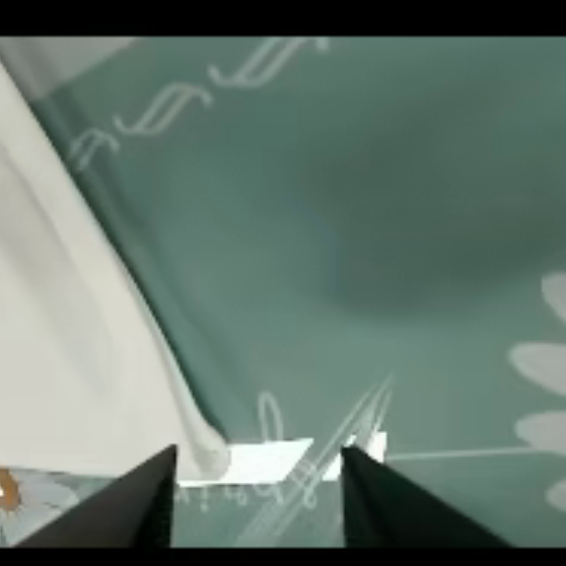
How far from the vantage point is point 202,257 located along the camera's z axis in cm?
22.2

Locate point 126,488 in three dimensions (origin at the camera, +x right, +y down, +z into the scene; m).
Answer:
(-0.036, 0.047, 0.155)

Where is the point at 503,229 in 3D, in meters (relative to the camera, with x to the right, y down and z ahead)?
(0.053, -0.013, 0.173)

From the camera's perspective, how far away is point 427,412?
20.8 cm

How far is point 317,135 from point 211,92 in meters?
0.033

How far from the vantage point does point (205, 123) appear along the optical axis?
19.9 cm

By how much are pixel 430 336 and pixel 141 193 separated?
0.099 meters

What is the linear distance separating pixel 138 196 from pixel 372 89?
0.281ft

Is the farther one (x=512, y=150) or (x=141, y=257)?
(x=141, y=257)

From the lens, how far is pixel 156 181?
21.6cm

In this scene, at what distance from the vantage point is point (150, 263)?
0.233 meters

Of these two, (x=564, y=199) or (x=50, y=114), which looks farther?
(x=50, y=114)

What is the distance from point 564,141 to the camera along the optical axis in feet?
0.521

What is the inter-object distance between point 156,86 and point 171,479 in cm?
11.0

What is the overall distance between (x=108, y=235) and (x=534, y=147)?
139 millimetres

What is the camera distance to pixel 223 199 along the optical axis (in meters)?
0.208

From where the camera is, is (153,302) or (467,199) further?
(153,302)

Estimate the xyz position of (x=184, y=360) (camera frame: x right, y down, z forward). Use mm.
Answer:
(-35, 28, 247)

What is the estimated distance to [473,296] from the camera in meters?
0.184

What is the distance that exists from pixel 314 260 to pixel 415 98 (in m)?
0.054

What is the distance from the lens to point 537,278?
0.572ft
